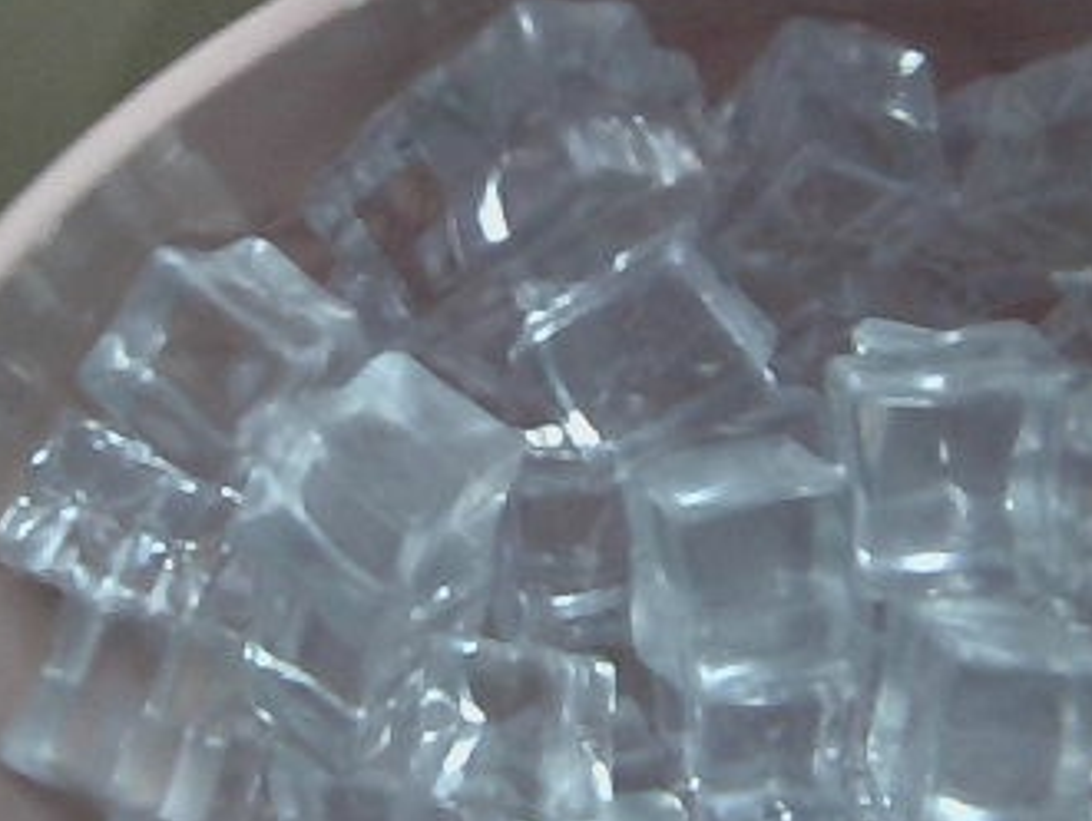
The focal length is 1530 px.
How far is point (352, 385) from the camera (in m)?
0.175
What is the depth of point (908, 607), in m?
0.171
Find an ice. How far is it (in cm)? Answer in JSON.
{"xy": [226, 329], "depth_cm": 17.1}
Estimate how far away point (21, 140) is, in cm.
22.1
